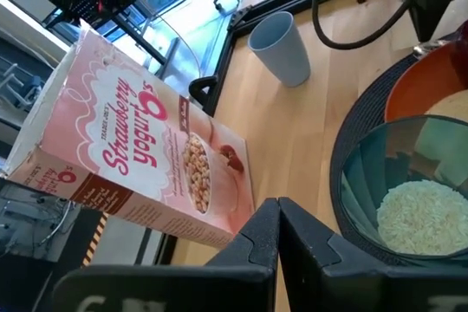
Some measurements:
**The blue cup at (276, 46): how wide? In centimeters, please.**
6.5 cm

**How long is the blue cup at (276, 46) in actual size? In centimeters, please.**
11.7 cm

**what depth is the blue cup at (276, 46) at
In centimeters, please.**
40.9 cm

